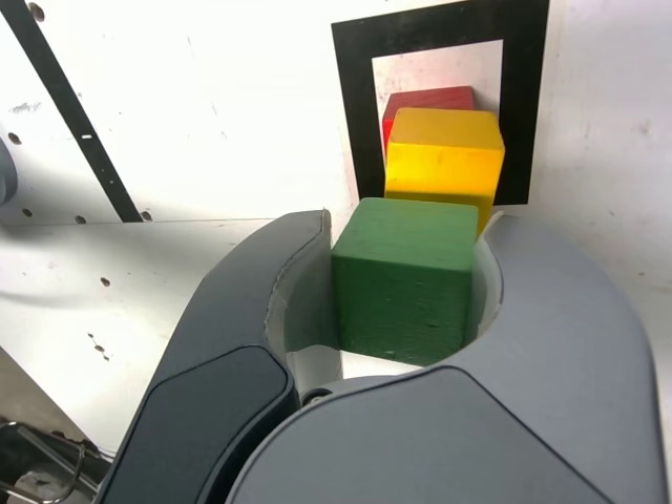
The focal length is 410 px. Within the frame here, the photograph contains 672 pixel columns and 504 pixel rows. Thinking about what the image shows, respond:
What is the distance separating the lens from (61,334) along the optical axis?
0.44 m

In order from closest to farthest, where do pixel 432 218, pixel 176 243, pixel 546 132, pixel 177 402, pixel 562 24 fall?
pixel 177 402
pixel 432 218
pixel 562 24
pixel 546 132
pixel 176 243

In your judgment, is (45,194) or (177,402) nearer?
(177,402)

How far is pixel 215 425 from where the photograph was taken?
64mm

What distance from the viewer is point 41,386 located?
539 mm

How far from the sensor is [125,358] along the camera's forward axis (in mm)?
441

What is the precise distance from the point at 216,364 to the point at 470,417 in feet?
0.14

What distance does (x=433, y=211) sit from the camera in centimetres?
13.0

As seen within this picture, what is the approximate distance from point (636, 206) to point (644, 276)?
2.01 inches

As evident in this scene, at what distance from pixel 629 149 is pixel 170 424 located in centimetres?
23.4

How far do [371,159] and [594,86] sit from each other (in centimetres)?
11.3

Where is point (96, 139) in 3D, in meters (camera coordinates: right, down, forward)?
(-0.159, -0.076, 0.273)

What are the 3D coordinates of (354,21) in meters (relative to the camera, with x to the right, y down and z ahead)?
(0.010, -0.111, 0.196)

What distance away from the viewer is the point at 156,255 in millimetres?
329

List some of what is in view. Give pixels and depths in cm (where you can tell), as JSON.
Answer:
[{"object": "green cube", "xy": [406, 277], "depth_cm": 11.1}, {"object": "yellow cube", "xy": [443, 156], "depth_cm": 13.9}, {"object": "red cube", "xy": [425, 102]}]

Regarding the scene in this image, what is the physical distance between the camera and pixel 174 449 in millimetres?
62

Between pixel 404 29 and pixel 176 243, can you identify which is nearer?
pixel 404 29

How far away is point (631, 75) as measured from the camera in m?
0.18
